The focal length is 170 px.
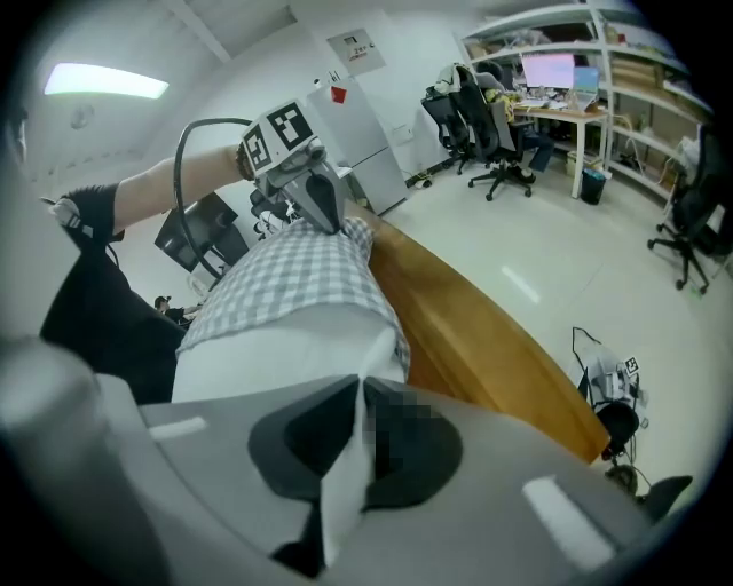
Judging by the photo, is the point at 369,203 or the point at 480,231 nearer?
the point at 480,231

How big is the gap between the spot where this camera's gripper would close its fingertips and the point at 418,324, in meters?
0.198

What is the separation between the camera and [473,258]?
1.036m

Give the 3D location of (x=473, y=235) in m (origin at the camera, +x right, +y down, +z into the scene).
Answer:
(0.761, -0.409, 1.131)

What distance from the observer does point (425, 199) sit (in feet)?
5.634

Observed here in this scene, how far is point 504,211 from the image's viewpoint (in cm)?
108.2

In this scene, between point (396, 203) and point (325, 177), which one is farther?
point (396, 203)

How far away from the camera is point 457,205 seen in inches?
55.14

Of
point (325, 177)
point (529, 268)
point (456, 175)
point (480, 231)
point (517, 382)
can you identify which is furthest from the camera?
point (456, 175)

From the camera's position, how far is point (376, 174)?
1.577 meters

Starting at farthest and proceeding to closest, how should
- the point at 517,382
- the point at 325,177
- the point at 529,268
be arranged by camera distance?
the point at 529,268 > the point at 325,177 > the point at 517,382

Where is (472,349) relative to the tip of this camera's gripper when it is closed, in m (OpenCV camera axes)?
(0.151, 0.028, 0.110)

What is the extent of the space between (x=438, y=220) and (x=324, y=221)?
1.445m

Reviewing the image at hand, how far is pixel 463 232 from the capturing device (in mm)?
1195

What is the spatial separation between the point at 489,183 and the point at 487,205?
386mm

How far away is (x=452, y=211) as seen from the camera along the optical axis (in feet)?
4.558

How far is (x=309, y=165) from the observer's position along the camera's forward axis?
0.711 feet

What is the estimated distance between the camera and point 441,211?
1.470m

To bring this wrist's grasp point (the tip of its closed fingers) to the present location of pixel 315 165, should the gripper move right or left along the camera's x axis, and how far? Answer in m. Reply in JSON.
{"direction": "left", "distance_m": 0.072}

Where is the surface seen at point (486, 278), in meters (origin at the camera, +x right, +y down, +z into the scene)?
(0.689, -0.075, 0.916)

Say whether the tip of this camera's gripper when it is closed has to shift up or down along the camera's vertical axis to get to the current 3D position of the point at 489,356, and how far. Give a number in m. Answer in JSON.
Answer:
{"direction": "down", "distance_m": 0.034}

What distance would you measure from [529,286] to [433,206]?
1.178 m

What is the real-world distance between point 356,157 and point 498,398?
191.2cm

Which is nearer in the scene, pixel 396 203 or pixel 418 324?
pixel 418 324

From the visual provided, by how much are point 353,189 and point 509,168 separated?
5.097 ft

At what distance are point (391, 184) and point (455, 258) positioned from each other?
1.117m

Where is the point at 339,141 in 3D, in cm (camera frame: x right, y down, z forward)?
(-26.3, -137.0, 129.9)
